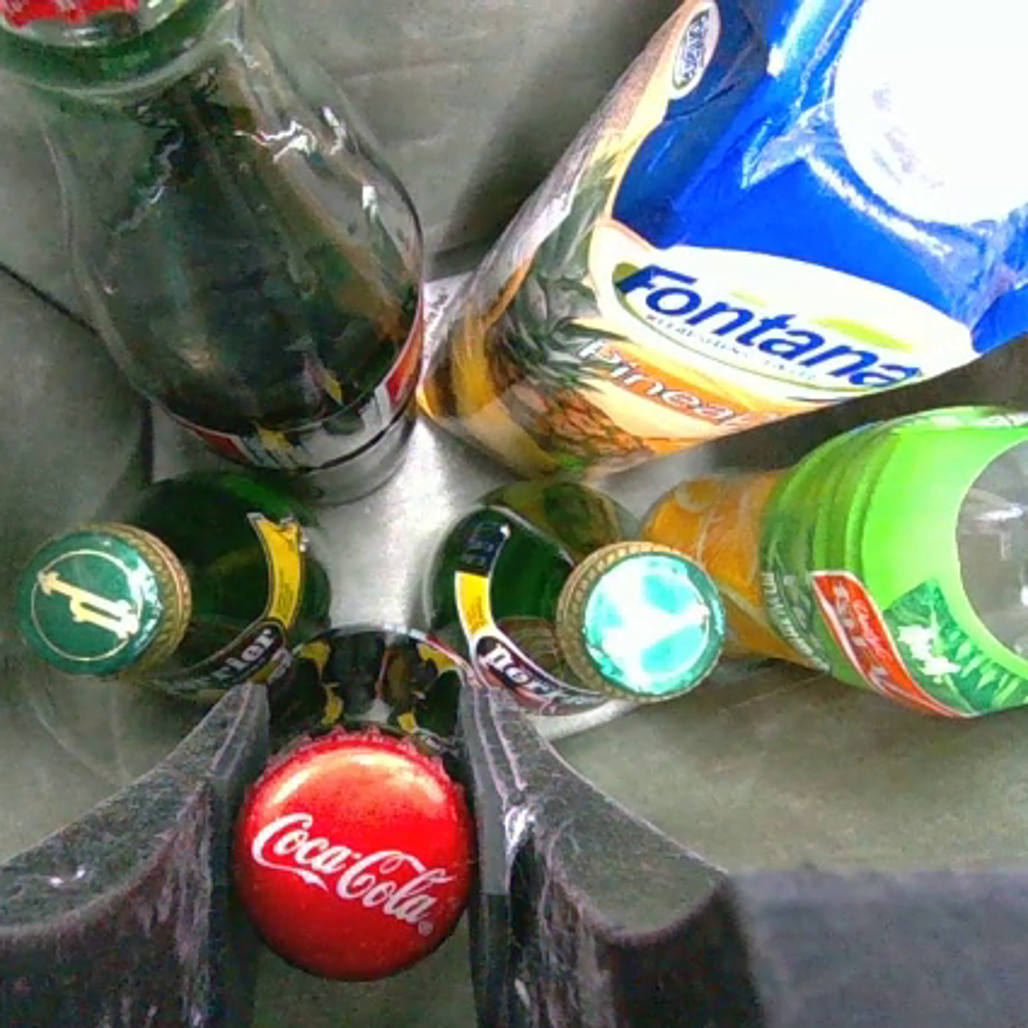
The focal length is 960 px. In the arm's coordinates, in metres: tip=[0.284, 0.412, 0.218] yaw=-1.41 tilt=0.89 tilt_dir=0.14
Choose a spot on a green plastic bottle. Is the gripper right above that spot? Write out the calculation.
Green plastic bottle: at (917, 557)
Where the gripper would land: (369, 701)
Error right in the image ≈ 0.098 m
Error up in the image ≈ 0.023 m
Image right, in the arm's axes = (cos(yaw), sin(yaw)) = (cos(-1.41), sin(-1.41)) = (0.160, -0.987)
Image up, in the arm's axes = (-sin(yaw), cos(yaw)) = (0.987, 0.160)
Move = error right × image right + error up × image up = 0.098 × (0.160, -0.987) + 0.023 × (0.987, 0.160) = (0.038, -0.093) m
New position = tip + move = (0.284, 0.412) + (0.038, -0.093) = (0.322, 0.319) m
Length of the move = √(0.038² + (-0.093)²) = 0.100 m
Lined up (within 0.02 m)? 0.100 ≥ 0.02, so no
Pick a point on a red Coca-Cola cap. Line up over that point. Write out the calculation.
Red Coca-Cola cap: at (354, 852)
Where the gripper would land: (369, 701)
Error right in the image ≈ -0.002 m
Error up in the image ≈ -0.011 m
Image right, in the arm's axes = (cos(yaw), sin(yaw)) = (cos(-1.41), sin(-1.41)) = (0.160, -0.987)
Image up, in the arm's axes = (-sin(yaw), cos(yaw)) = (0.987, 0.160)
Move = error right × image right + error up × image up = -0.002 × (0.160, -0.987) + (-0.011) × (0.987, 0.160) = (-0.011, 0.000) m
New position = tip + move = (0.284, 0.412) + (-0.011, 0.000) = (0.273, 0.412) m
Length of the move = √((-0.011)² + 0.000²) = 0.011 m
Lined up already (within 0.02 m)? 0.011 < 0.02, so yes
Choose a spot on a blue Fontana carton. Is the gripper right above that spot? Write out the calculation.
Blue Fontana carton: at (797, 218)
Where the gripper would land: (369, 701)
Error right in the image ≈ 0.060 m
Error up in the image ≈ 0.068 m
Image right, in the arm's axes = (cos(yaw), sin(yaw)) = (cos(-1.41), sin(-1.41)) = (0.160, -0.987)
Image up, in the arm's axes = (-sin(yaw), cos(yaw)) = (0.987, 0.160)
Move = error right × image right + error up × image up = 0.060 × (0.160, -0.987) + 0.068 × (0.987, 0.160) = (0.077, -0.048) m
New position = tip + move = (0.284, 0.412) + (0.077, -0.048) = (0.361, 0.364) m
Length of the move = √(0.077² + (-0.048)²) = 0.091 m
Lined up (within 0.02 m)? 0.091 ≥ 0.02, so no
